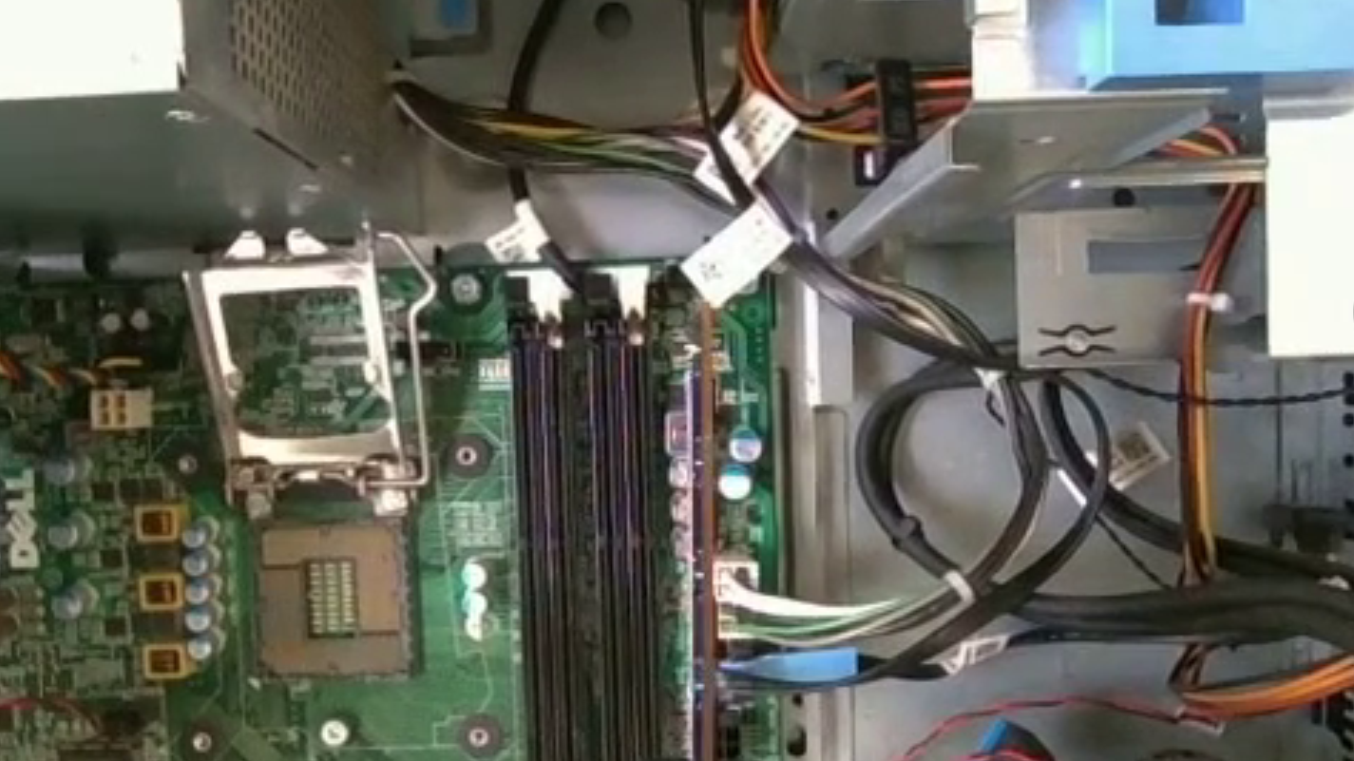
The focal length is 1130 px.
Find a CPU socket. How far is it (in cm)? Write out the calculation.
Position in the image: (326, 602)
Opposite edges: (334, 525), (334, 676)
Size in pixels = 676 − 525 = 151 px
Real size ≈ 4.0 cm
Depth = focal length × real size / size in pixels = 1130 × 4.0 / 151 = 29.9 cm
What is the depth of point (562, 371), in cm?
29.0
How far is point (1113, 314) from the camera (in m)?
0.248
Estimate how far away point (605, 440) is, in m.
0.290
